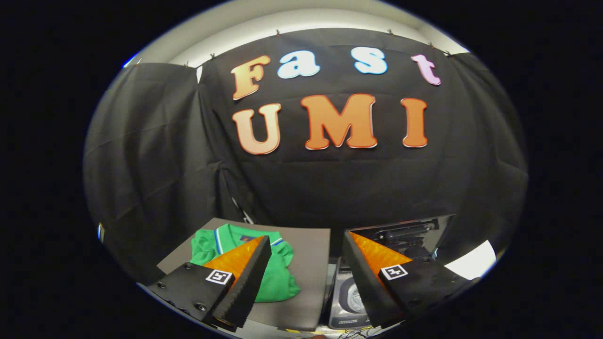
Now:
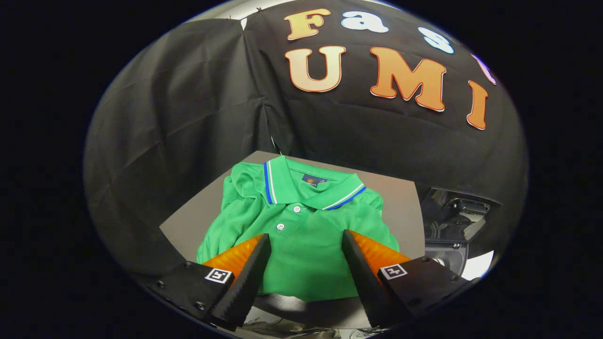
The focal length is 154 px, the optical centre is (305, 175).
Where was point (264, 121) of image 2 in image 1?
[223, 183]
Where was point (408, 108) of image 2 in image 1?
[342, 153]
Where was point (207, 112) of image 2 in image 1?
[174, 178]
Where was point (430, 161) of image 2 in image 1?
[378, 195]
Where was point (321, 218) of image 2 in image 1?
hidden
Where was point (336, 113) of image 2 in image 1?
[281, 171]
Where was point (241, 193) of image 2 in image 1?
[202, 248]
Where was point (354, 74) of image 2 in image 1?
[290, 131]
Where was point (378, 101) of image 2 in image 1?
[315, 154]
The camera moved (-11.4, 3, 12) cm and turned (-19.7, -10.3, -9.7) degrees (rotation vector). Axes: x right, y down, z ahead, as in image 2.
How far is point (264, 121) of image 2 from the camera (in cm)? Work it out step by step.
Same point in image 1: (223, 183)
Lens distortion: too large to triangulate
Depth by eye ≈ 94.5 cm
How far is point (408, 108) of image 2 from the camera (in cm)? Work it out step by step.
Same point in image 1: (342, 153)
Lens distortion: too large to triangulate
Depth by eye ≈ 56.3 cm
